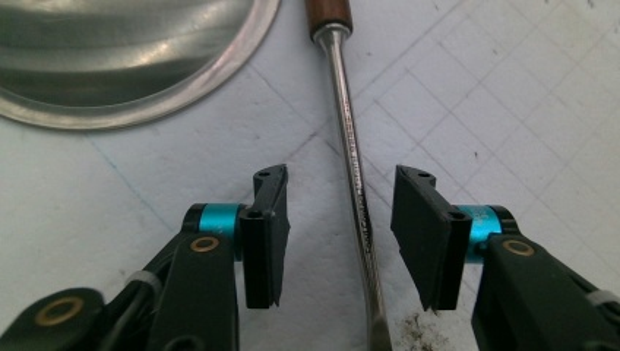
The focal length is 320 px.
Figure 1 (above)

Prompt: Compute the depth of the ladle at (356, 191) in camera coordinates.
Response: ~114 mm

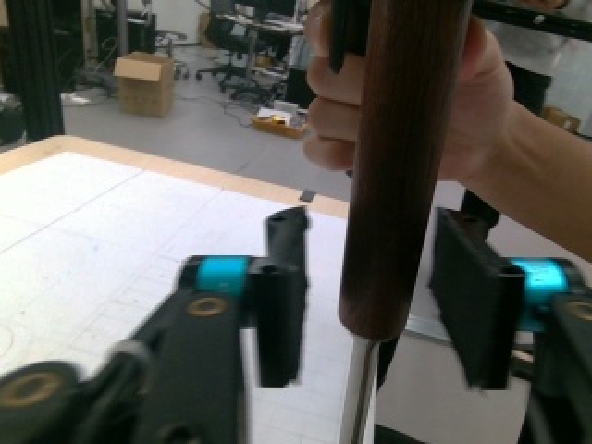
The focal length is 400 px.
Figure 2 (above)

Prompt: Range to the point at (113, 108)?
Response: ~3041 mm

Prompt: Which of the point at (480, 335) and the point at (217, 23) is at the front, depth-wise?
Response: the point at (480, 335)

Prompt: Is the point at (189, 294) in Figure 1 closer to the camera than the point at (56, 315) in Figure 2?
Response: yes

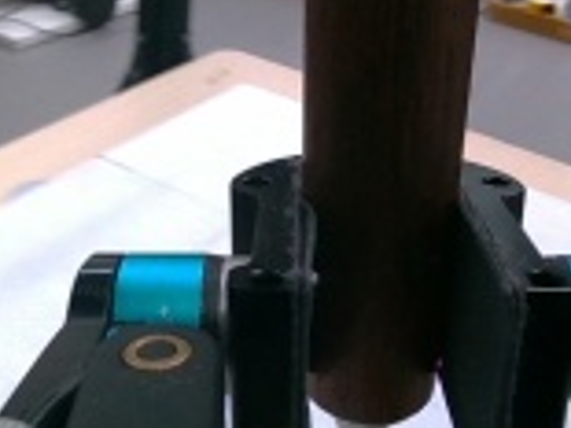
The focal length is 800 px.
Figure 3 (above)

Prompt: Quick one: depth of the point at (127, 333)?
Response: ~72 mm

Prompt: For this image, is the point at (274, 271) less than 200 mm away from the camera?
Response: yes

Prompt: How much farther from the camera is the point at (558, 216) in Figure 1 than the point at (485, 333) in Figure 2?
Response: 47 mm

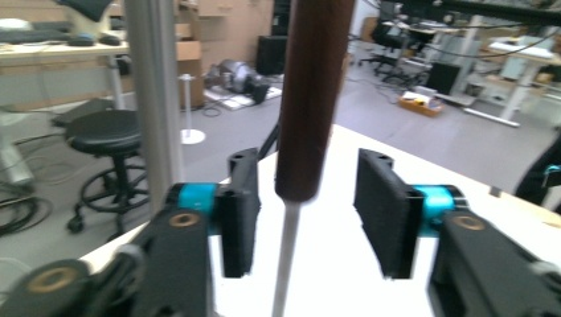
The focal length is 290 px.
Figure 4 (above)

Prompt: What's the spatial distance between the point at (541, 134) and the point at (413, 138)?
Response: ~1629 mm

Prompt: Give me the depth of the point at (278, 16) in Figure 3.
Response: ~2883 mm

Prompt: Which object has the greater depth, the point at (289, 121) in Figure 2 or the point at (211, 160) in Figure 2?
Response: the point at (289, 121) in Figure 2

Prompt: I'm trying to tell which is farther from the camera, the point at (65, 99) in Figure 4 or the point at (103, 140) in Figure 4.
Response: the point at (65, 99) in Figure 4

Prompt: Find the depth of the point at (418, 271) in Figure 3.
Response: ~93 mm

